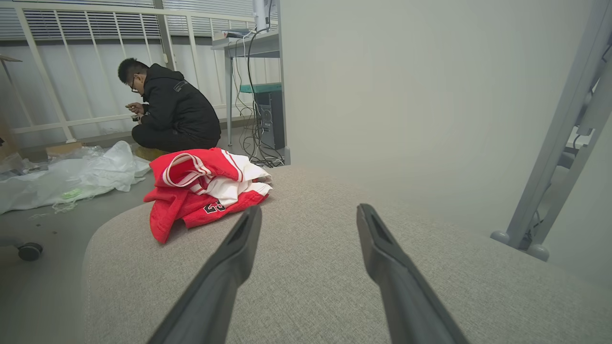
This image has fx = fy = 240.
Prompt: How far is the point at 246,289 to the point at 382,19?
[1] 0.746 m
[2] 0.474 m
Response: [1] 0.746 m

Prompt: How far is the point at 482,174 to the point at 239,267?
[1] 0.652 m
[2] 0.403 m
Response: [1] 0.652 m

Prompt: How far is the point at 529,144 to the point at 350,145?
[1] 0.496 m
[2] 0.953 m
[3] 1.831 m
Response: [1] 0.496 m

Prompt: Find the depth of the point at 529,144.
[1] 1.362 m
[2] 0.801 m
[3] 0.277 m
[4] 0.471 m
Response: [4] 0.471 m

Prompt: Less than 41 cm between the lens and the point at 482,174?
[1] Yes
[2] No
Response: [2] No

